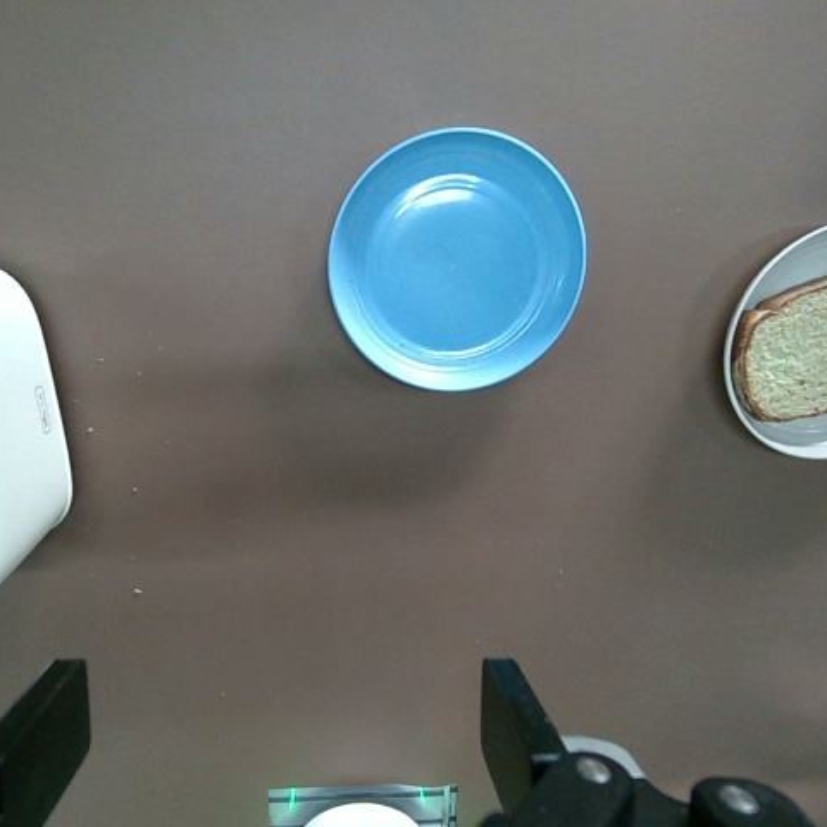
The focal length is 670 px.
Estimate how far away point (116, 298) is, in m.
0.536
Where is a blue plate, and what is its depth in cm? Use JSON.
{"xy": [455, 257], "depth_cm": 52.9}
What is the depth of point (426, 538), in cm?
60.5
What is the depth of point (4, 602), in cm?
61.4
